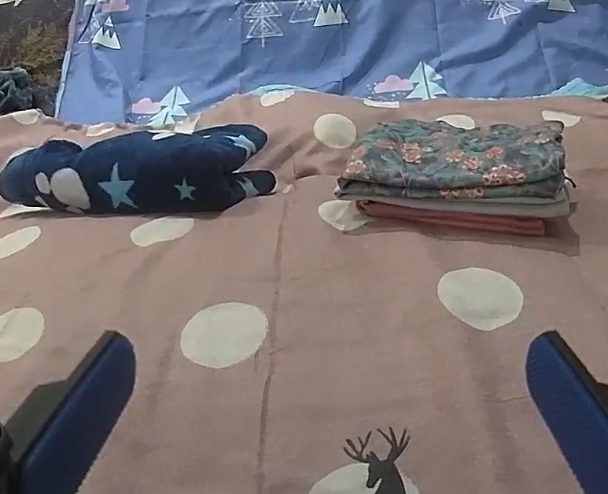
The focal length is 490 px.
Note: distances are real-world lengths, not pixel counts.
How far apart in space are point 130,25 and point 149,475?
3.939 ft

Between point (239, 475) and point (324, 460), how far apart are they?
0.052 meters

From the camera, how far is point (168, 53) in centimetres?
114.2

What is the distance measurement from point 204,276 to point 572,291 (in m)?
0.321

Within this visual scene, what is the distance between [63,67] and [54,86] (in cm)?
7.3

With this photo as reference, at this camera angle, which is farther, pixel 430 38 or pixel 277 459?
pixel 430 38

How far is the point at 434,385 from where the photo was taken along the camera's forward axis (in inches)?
11.93

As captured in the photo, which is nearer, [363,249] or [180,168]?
[363,249]

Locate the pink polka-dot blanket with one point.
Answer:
(366, 288)

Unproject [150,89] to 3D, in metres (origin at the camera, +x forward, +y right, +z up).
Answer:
(1.134, -0.393, 0.391)

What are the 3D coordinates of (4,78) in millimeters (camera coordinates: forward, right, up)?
(1108, -853, 448)

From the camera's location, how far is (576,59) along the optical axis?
99.1 centimetres

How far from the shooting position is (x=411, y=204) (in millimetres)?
455

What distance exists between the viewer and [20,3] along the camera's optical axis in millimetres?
1156

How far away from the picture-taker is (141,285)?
1.422 feet

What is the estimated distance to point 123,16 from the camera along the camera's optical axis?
114.4 centimetres

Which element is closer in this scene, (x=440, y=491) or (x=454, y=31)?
(x=440, y=491)

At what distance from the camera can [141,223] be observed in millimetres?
537
